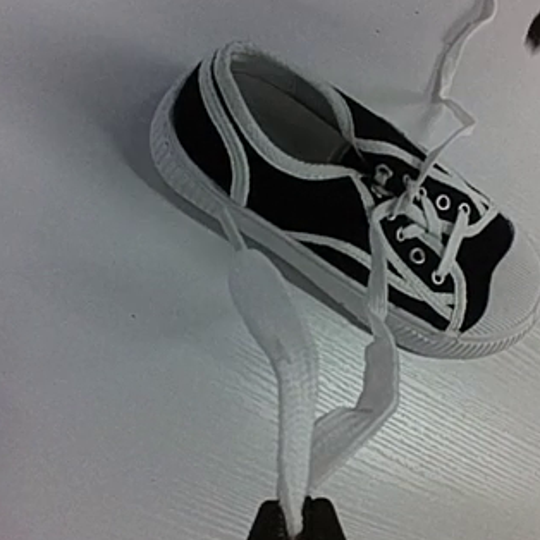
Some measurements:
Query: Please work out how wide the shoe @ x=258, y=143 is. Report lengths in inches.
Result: 3.4 in
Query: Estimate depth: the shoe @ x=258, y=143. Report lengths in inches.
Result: 10.0 in
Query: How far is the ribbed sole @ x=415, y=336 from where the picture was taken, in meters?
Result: 0.309 m
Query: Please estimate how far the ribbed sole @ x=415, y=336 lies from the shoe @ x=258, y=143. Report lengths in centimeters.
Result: 13.7 cm
